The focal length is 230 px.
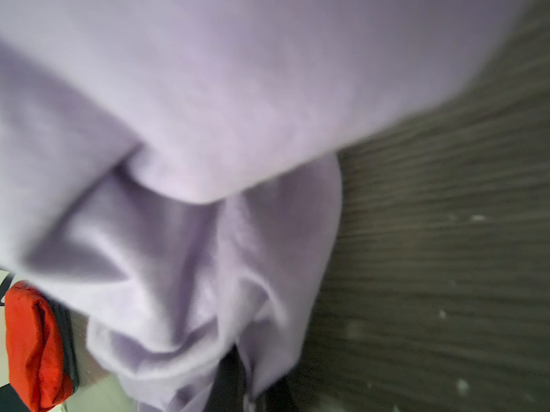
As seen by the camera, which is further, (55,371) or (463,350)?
(55,371)

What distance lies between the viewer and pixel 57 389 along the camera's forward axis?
13.58 inches

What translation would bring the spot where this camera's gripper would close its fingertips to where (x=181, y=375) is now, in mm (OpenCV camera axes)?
(-33, 15, 0)

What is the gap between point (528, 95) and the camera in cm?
5.1

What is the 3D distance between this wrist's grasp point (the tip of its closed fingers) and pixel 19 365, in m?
0.529

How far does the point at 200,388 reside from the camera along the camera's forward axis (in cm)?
10.2

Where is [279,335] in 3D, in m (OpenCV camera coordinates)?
(0.001, 0.042, 0.080)

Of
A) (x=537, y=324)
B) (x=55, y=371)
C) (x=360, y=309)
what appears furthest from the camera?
(x=55, y=371)

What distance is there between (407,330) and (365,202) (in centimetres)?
3.6

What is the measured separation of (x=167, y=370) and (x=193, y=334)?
23 millimetres

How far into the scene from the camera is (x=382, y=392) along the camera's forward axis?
75 mm

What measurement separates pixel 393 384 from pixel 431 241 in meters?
0.044

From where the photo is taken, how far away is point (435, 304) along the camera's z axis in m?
0.064

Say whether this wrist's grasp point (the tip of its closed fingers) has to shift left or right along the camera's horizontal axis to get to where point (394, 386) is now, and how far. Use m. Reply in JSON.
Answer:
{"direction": "right", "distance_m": 0.043}

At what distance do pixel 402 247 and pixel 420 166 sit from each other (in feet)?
0.070

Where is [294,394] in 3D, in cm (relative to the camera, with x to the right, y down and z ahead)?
(0.8, 7.4, 9.6)

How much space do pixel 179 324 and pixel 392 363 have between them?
0.071m

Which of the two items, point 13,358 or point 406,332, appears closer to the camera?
point 406,332

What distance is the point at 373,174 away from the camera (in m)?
0.070

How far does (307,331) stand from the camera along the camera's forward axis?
0.294ft

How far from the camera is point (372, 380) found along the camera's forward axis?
7.6 cm

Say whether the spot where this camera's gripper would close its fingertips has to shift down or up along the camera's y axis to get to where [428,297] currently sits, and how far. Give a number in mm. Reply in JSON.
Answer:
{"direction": "up", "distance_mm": 28}

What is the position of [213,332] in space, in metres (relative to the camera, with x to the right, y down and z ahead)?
(-0.023, 0.044, 0.083)

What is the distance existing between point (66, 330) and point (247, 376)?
18.43 inches

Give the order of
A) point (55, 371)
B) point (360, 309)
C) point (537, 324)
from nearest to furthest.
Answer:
point (537, 324), point (360, 309), point (55, 371)

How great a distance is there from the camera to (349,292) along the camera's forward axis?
78mm

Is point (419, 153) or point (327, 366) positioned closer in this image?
point (419, 153)
